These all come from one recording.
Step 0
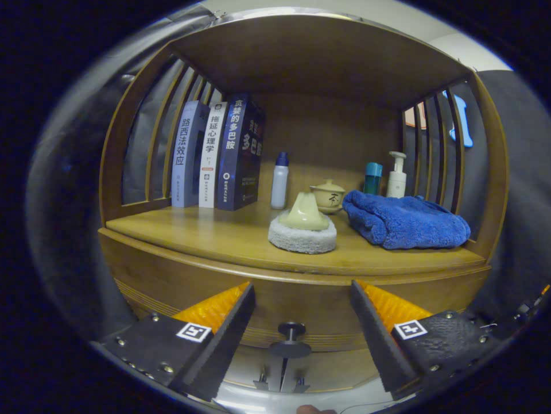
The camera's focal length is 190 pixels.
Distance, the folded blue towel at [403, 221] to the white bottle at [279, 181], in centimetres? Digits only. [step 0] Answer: 26.8
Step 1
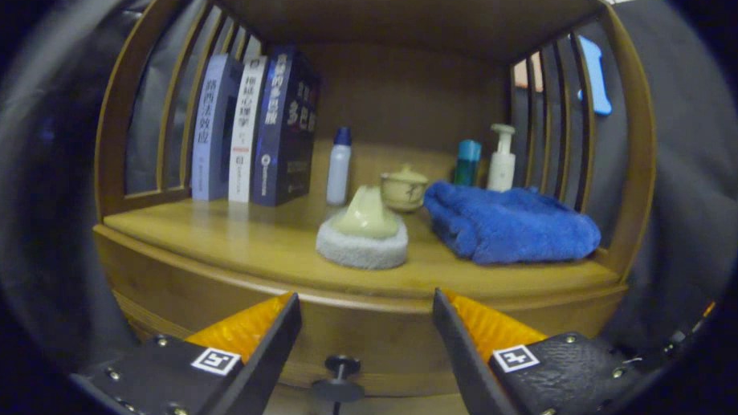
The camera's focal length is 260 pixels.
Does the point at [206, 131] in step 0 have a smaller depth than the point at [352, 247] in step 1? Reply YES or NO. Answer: NO
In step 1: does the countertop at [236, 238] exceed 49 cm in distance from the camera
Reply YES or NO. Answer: NO
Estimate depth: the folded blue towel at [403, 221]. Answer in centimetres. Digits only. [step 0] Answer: 17.5
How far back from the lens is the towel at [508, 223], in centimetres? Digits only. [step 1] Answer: 20.2
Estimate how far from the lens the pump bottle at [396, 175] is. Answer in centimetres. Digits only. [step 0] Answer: 36.6
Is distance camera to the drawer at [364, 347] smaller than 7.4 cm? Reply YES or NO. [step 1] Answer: NO
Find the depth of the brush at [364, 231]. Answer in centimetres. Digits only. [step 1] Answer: 19.5
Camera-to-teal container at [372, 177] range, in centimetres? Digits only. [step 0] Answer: 37.2
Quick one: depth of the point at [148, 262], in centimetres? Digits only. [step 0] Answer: 15.8
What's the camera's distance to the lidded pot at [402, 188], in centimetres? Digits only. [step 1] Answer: 38.7
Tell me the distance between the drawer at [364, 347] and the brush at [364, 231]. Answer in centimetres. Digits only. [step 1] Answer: 9.7
